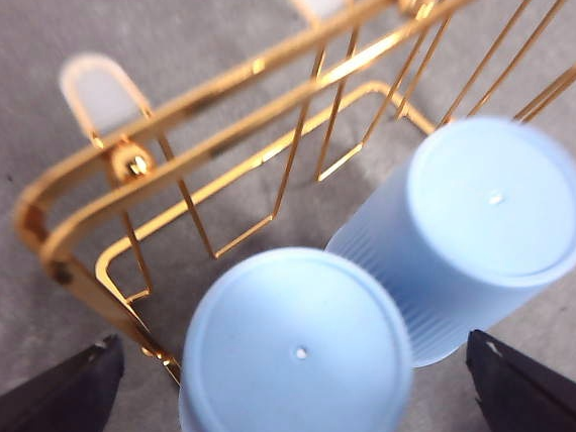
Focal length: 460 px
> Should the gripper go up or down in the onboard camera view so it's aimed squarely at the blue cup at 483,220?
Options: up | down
up
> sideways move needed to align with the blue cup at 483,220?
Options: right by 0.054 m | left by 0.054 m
right by 0.054 m
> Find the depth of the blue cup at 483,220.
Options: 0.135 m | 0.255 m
0.135 m
